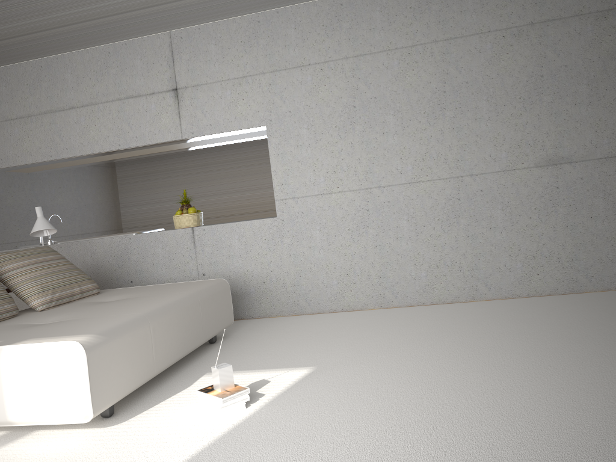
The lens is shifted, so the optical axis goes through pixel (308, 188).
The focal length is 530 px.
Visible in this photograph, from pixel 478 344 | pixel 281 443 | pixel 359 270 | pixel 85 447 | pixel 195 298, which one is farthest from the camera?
pixel 359 270

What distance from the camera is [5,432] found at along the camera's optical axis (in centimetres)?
307

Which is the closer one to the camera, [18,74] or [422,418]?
[422,418]

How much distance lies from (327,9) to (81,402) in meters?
4.12

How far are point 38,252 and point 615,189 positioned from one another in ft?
16.9

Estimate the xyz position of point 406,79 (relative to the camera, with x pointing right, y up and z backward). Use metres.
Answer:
(0.96, 1.06, -5.18)

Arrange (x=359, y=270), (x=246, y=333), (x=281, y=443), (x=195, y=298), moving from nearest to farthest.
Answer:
(x=281, y=443) < (x=195, y=298) < (x=246, y=333) < (x=359, y=270)

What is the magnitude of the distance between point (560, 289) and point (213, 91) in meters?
3.91

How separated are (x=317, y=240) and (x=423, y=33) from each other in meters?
2.27

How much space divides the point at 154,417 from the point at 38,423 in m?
0.62

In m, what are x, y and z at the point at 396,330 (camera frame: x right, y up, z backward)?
(0.72, -1.15, -4.30)

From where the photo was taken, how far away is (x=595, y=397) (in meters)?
2.56

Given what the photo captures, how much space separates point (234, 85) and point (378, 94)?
1.51m

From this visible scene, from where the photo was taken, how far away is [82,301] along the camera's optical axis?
4.51 meters

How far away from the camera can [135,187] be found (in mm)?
10338

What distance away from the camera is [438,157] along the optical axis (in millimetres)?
5106

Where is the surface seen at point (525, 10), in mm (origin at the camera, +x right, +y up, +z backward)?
(2021, 1654, -4942)

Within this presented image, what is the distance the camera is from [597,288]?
4.79 metres

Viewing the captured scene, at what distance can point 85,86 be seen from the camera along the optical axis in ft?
19.5

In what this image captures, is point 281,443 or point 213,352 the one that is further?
point 213,352

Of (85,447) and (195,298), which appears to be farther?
(195,298)

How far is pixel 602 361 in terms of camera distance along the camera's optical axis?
3.03 m

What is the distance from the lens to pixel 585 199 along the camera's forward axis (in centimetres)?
482
